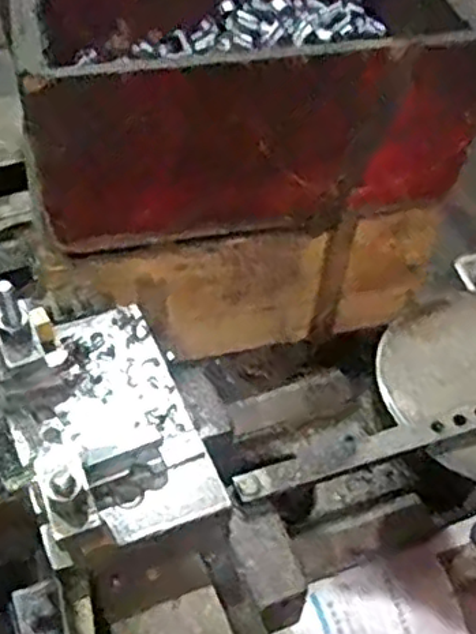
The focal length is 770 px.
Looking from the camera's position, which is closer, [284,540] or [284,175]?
[284,540]

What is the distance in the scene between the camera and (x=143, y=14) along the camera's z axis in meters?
0.743

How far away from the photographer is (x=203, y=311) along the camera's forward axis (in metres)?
0.718

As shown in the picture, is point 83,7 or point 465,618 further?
point 83,7

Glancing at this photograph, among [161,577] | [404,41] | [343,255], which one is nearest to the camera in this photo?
[161,577]

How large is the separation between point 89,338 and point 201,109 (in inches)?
7.23

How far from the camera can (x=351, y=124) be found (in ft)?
1.985

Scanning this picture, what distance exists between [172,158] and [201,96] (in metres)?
0.056

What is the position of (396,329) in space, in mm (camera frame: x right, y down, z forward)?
(124, 11, 618)

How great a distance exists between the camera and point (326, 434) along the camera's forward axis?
61.0 centimetres

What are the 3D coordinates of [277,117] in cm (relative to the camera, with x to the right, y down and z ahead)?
(2.8, -14.5, 58.1)

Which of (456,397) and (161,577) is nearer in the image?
(161,577)

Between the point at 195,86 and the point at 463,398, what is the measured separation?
0.296 m

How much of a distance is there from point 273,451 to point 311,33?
371 millimetres

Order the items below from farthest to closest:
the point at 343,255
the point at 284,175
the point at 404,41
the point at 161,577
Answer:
1. the point at 343,255
2. the point at 284,175
3. the point at 404,41
4. the point at 161,577

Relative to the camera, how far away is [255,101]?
56.9cm

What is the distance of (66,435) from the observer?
1.584 ft

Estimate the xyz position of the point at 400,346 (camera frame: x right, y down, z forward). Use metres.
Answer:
(0.126, 0.024, 0.608)

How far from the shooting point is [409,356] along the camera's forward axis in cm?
60.3

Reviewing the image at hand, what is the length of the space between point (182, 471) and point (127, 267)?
0.247 metres

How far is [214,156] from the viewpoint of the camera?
1.969ft

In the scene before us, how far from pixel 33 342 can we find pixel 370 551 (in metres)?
0.275

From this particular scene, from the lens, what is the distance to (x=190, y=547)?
48.3cm
